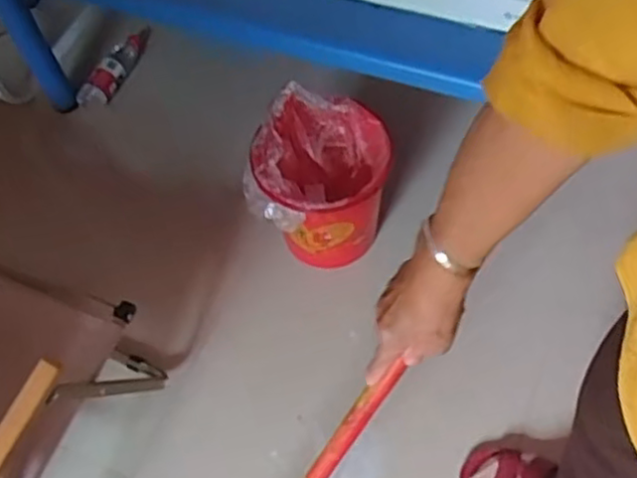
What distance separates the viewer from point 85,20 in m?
1.53

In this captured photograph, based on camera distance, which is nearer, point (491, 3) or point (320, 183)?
point (491, 3)

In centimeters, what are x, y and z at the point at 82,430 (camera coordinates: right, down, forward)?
(-39.8, 32.4, 114.6)

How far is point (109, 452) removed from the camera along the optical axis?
1158 millimetres

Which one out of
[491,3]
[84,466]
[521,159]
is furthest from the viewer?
[84,466]

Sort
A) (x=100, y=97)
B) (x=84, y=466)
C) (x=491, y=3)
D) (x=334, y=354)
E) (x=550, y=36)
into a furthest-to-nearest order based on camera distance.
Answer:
(x=100, y=97), (x=334, y=354), (x=84, y=466), (x=491, y=3), (x=550, y=36)

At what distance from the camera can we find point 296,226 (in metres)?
1.18

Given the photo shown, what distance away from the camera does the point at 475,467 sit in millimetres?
1161

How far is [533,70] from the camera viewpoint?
1.231ft

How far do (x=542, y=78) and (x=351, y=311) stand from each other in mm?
985

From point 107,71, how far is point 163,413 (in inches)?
31.93

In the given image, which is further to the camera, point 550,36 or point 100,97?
point 100,97

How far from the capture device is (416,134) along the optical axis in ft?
4.72

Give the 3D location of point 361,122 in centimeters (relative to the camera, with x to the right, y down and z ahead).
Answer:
(7.7, -21.0, 122.7)

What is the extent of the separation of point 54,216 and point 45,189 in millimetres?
68

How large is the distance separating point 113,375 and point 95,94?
652 millimetres

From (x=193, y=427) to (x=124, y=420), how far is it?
0.12 m

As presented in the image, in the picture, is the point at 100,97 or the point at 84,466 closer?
the point at 84,466

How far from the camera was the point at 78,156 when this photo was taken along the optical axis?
63.81 inches

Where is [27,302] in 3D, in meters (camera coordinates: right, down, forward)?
(-0.438, 0.096, 1.020)

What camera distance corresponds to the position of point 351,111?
120.2cm

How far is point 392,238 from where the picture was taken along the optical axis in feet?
4.52

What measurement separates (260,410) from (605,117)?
989 mm
